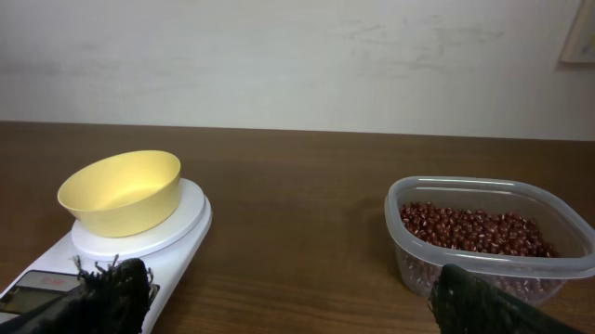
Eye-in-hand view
I need the approach-axis distance from the fingertips to the white scale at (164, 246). Reply in plain English.
17 cm from the fingertips.

I need the approach-axis distance from the fingertips to the pale-yellow bowl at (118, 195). Reply in plain English.
24 cm from the fingertips.

How far is the white scale laterally from where the fingertips are? Reply in plain English.
From here, 13 cm to the left.

Which way should I jog the tool to line it up with the pale-yellow bowl, left or right? Reply in plain English.
My answer: left.

